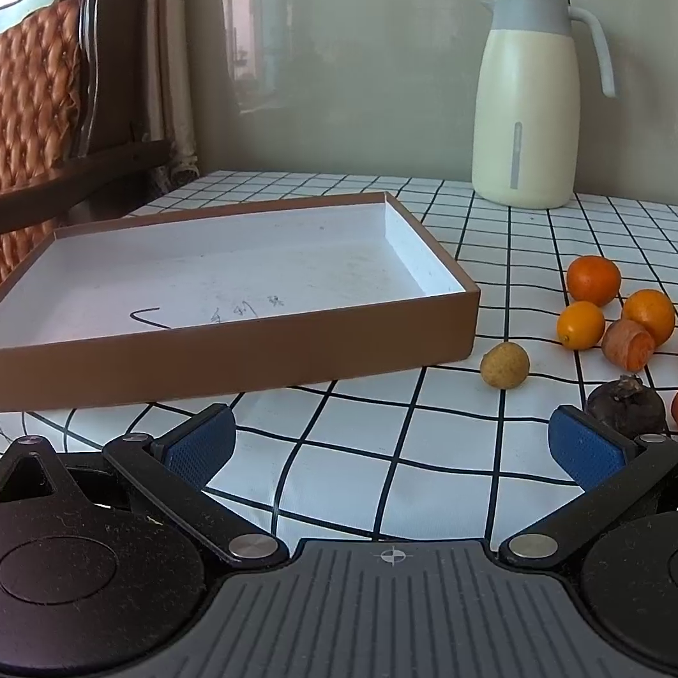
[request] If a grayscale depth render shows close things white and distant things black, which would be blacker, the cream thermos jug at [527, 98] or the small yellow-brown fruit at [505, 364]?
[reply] the cream thermos jug
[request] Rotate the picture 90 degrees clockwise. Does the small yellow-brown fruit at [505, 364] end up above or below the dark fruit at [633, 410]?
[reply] above
